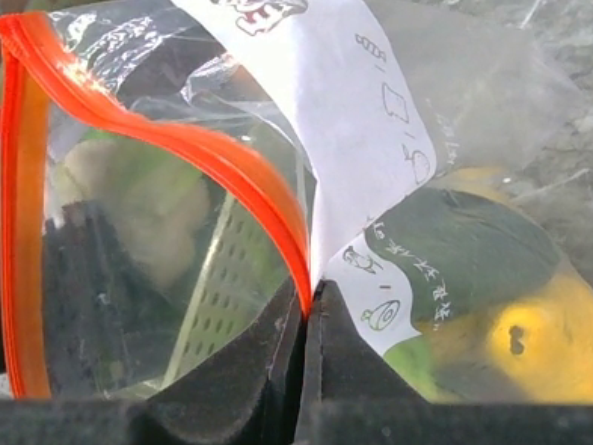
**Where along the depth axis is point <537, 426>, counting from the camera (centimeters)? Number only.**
3.2

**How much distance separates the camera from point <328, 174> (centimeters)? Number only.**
13.5

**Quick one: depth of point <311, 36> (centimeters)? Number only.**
14.8

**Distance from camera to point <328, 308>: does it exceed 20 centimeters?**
No.

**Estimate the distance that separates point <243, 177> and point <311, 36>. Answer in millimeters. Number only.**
46

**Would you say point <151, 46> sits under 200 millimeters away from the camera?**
Yes.

